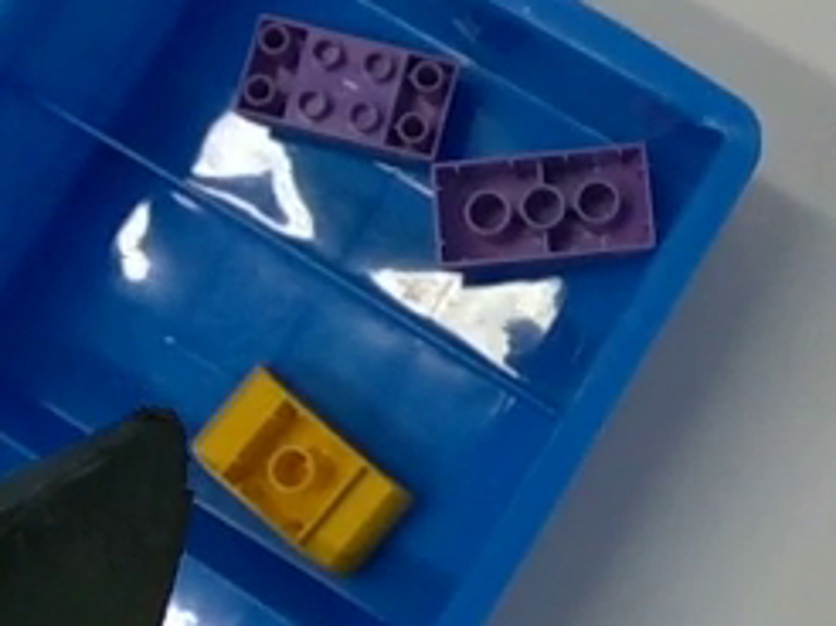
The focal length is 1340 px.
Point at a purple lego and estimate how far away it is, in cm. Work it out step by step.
Location: (324, 83)
Opposite edges: (251, 65), (445, 114)
Size in the image = sqrt((445 - 251)^2 + (114 - 65)^2) = 200 px
Physical size: about 6.1 cm
Depth = focal length * physical size / size in the image = 1340 * 6.1 / 200 = 40.9 cm
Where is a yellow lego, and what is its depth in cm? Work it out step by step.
Location: (331, 505)
Opposite edges: (222, 410), (375, 541)
Size in the image = sqrt((375 - 222)^2 + (541 - 410)^2) = 201 px
Physical size: about 5.9 cm
Depth = focal length * physical size / size in the image = 1340 * 5.9 / 201 = 39.3 cm
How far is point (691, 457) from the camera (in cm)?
40.7
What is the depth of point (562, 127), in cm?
41.7
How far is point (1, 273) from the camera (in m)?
0.41
